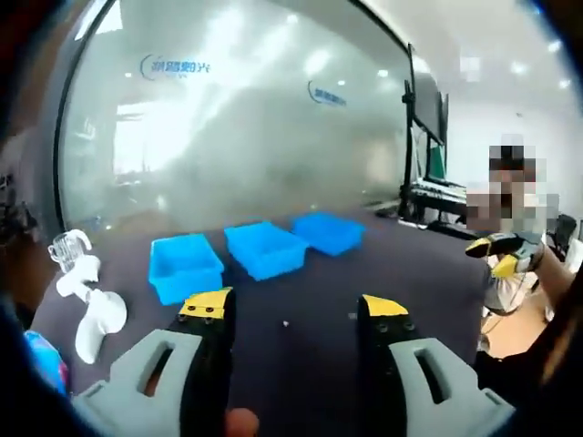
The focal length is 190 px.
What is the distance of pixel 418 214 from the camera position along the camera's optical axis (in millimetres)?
709

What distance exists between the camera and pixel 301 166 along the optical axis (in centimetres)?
76.5

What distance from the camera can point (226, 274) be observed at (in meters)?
0.33

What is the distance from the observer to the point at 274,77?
23.20 inches

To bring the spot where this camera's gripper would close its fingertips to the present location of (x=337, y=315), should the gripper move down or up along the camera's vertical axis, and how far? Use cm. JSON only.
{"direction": "down", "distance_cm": 9.7}

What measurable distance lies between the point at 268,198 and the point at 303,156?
228 mm

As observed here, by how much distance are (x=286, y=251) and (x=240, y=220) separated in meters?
0.36

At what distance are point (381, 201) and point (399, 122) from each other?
663 millimetres

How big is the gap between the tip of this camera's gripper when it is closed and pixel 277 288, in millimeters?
197

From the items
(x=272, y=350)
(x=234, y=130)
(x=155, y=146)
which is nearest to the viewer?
(x=272, y=350)

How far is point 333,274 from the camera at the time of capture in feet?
1.15

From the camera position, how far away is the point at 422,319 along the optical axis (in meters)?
0.21

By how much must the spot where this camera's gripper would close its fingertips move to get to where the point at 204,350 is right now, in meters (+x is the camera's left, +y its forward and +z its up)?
(0.033, -0.072, -0.003)

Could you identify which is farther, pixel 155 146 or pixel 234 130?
pixel 234 130

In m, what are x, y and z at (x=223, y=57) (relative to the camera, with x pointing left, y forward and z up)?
(0.242, 0.455, 0.505)

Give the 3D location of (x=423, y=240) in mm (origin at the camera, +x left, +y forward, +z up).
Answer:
(-387, 500, -92)

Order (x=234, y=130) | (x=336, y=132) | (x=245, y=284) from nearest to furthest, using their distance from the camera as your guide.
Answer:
(x=245, y=284)
(x=234, y=130)
(x=336, y=132)

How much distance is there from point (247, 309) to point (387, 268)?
0.29 m

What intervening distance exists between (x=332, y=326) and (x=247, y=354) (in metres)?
0.12

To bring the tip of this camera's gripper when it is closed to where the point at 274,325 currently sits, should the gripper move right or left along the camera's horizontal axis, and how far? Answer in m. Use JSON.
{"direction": "left", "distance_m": 0.027}

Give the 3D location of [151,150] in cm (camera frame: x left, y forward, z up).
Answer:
(41.4, 41.7, 17.2)

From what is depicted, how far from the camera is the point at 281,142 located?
68.2 centimetres

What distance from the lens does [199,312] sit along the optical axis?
76 millimetres

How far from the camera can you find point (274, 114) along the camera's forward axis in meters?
0.63

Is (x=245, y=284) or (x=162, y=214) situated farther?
(x=162, y=214)

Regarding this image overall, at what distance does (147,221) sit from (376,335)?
0.62 m

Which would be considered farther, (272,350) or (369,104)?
(369,104)
